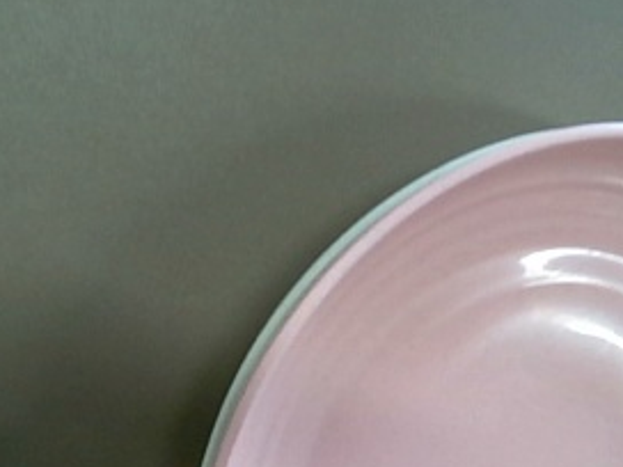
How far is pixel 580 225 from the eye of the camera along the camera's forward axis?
0.221 m

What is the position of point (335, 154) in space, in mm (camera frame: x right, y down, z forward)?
(6, -19, 214)

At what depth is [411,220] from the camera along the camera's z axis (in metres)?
0.201

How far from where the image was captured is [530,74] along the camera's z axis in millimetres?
228

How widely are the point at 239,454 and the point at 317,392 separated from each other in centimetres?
2.3

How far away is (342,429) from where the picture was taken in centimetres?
20.7

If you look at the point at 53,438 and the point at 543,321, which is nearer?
the point at 53,438

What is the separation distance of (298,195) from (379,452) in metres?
0.065

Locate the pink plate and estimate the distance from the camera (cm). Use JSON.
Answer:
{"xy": [582, 440], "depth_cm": 23.3}

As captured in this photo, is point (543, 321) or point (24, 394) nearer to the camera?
point (24, 394)

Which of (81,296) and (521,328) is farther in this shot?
(521,328)

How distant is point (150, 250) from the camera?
20.2 centimetres

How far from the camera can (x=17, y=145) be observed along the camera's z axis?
0.623 ft

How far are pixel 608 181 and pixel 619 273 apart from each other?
1.04 inches

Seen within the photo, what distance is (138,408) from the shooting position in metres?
0.204

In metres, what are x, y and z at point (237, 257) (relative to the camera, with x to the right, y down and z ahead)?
(-0.018, 0.006, 0.208)

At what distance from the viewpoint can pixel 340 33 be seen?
8.32 inches

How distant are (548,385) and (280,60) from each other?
0.107 metres
